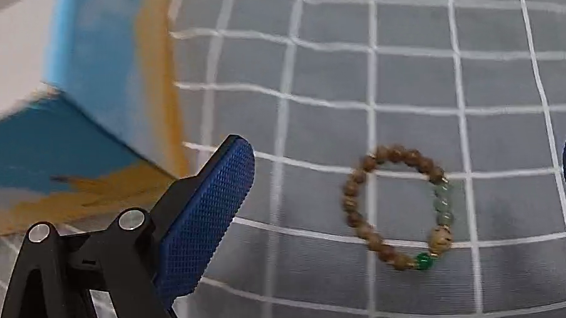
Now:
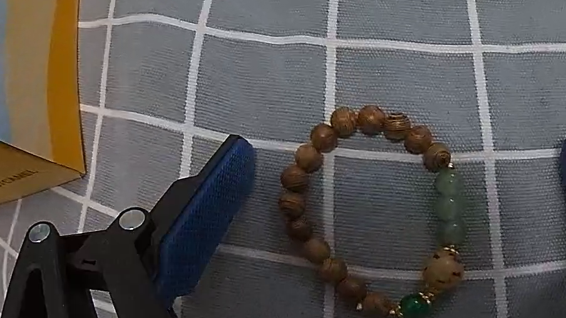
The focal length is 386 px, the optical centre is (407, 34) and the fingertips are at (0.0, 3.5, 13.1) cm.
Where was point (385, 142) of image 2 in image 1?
[405, 167]
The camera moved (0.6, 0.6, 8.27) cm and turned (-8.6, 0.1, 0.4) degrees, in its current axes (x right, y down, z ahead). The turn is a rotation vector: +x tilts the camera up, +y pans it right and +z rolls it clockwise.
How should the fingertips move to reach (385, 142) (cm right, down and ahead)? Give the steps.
Match in image 1: (405, 167)
Lens distortion: too large to triangulate
Depth ≈ 11.5 cm
Right of the camera = (x - centre x) · depth / focal length = (385 - 407) · 11.5 / 386 = -0.7 cm
Down from the camera = (y - centre y) · depth / focal length = (142 - 34) · 11.5 / 386 = 3.2 cm
Offset = (right, down, depth) - fingertips = (-0.7, 3.2, 11.5) - (0.0, 3.5, 13.1) = (-0.7, -0.3, -1.6) cm
Between the fingers? yes
